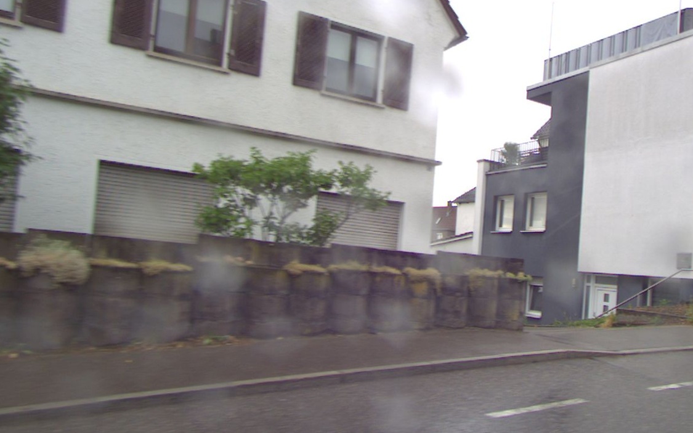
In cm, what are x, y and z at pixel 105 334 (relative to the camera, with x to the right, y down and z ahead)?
(-249, 118, 658)

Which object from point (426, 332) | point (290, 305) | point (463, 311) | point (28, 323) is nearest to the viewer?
point (28, 323)

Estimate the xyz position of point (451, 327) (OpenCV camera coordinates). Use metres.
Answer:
(1.46, 1.49, 8.31)

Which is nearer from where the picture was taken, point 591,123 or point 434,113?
point 434,113

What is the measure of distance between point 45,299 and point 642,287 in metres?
15.1

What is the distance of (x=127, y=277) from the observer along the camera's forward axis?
22.3 ft

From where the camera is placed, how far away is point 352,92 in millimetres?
11701

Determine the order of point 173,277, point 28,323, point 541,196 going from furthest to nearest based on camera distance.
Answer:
1. point 541,196
2. point 173,277
3. point 28,323

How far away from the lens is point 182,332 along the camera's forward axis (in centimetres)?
703

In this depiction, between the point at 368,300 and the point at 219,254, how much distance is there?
206cm

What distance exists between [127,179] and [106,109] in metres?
1.08

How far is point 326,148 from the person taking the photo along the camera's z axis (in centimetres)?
1137

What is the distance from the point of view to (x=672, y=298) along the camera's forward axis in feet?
44.4

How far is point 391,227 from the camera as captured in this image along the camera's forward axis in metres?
12.0

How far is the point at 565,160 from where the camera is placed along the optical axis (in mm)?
19329

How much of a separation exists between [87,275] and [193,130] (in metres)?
4.26

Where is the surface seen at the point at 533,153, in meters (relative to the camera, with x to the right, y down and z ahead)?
(6.75, -2.19, 21.29)

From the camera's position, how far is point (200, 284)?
23.4ft

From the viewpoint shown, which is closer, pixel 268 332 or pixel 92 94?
pixel 268 332

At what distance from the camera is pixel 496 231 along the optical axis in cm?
2225

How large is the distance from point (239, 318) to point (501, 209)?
1782 cm

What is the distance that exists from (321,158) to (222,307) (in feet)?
15.5

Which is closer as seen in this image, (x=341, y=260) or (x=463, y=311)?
(x=341, y=260)
